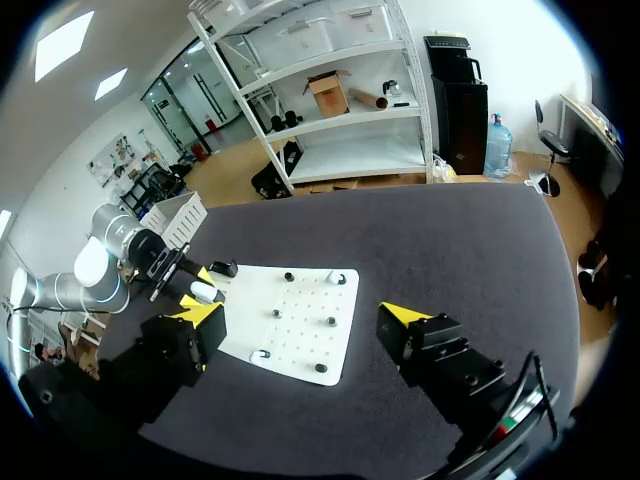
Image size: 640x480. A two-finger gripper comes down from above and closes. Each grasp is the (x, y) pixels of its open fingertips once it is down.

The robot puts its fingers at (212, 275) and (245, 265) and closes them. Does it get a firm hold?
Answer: Yes

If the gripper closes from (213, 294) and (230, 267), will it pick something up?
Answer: No

